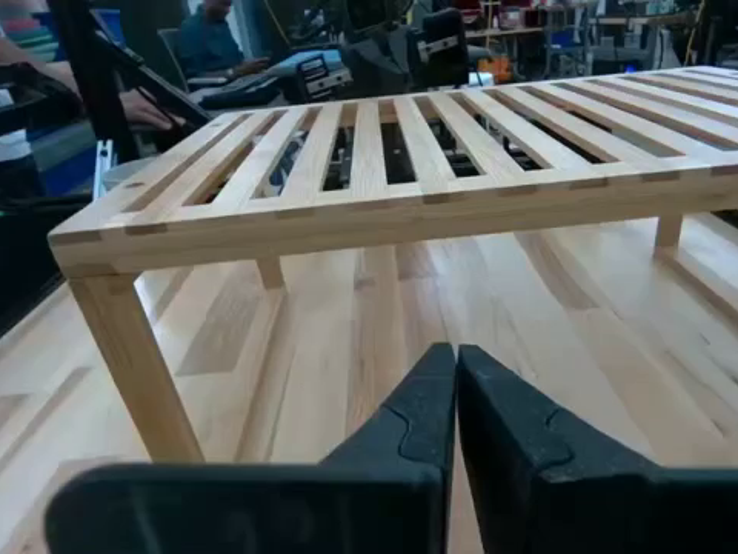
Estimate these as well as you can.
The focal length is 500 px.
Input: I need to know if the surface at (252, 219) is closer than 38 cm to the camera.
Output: Yep
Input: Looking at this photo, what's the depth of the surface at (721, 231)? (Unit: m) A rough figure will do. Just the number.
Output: 0.49
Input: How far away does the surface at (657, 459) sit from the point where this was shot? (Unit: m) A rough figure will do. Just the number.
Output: 0.26
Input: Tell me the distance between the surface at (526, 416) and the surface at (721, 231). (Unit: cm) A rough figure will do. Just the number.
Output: 55
